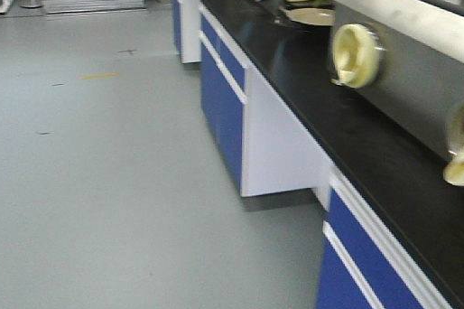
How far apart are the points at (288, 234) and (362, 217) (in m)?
0.96
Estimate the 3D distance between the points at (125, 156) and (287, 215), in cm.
82.6
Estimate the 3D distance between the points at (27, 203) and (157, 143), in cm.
68.8
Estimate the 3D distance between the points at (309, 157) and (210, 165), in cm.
49.9
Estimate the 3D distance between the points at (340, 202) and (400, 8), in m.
0.43
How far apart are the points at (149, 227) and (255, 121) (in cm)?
63.0
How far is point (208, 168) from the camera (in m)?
2.12
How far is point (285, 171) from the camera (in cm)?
187.5
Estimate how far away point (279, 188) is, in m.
1.94
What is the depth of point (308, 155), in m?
1.85
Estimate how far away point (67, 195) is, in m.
1.99
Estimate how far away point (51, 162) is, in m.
2.31
